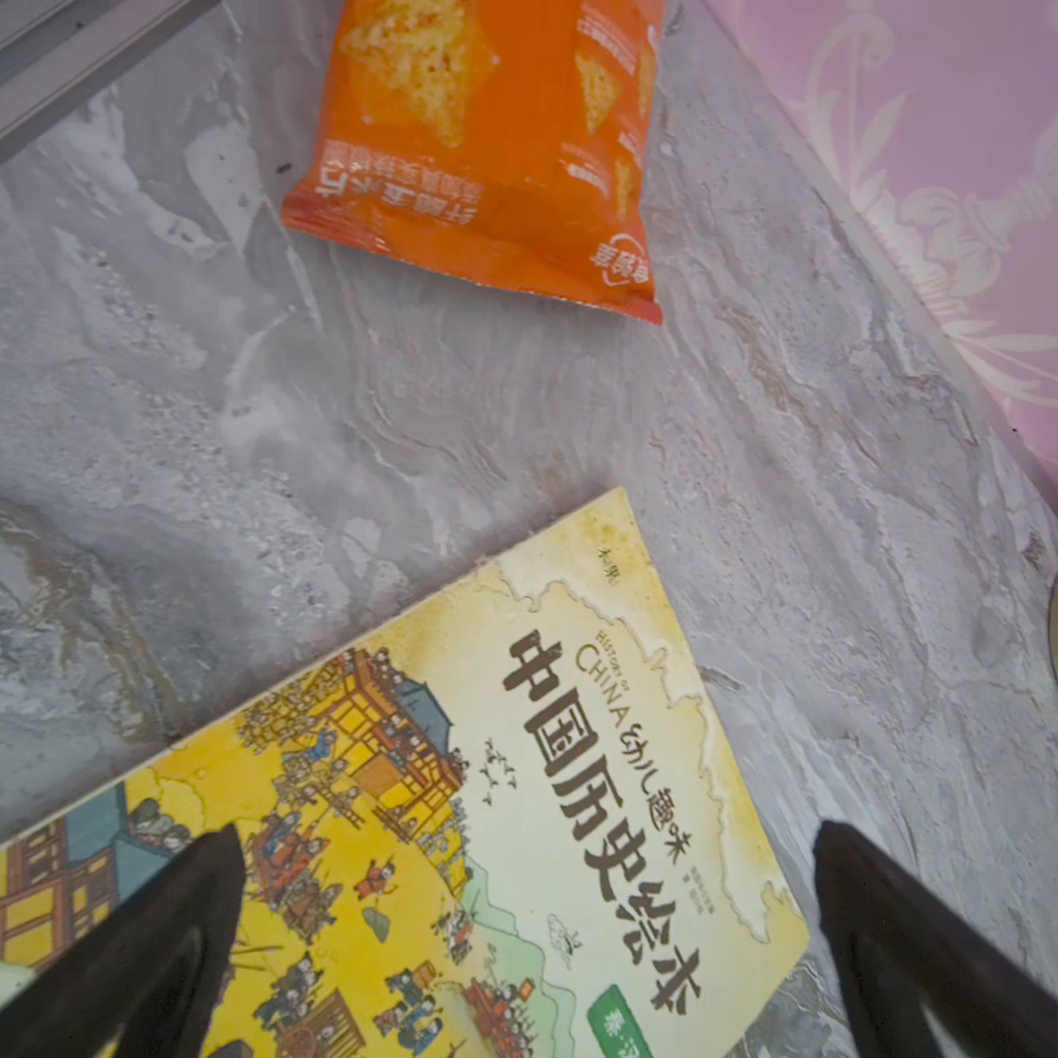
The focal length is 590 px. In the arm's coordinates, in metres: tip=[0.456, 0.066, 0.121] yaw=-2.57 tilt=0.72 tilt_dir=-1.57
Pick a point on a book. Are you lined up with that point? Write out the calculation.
Book: pixel (520, 887)
Spot straight below the gripper: (391, 732)
Gap right in the image ≈ 0.045 m
Gap up in the image ≈ -0.050 m
Image right, in the arm's axes = (cos(yaw), sin(yaw)) = (cos(-2.57), sin(-2.57)) = (-0.841, -0.541)
Image up, in the arm's axes = (-sin(yaw), cos(yaw)) = (0.541, -0.841)
Move = gap right * image right + gap up * image up = 0.045 * (-0.841, -0.541) + (-0.050) * (0.541, -0.841) = (-0.065, 0.018) m
New position = tip + move = (0.456, 0.066) + (-0.065, 0.018) = (0.391, 0.084) m
Distance to move = sqrt((-0.065)^2 + 0.018^2) = 0.067 m
Lined up (within 0.02 m)? 0.067 >= 0.02, so no
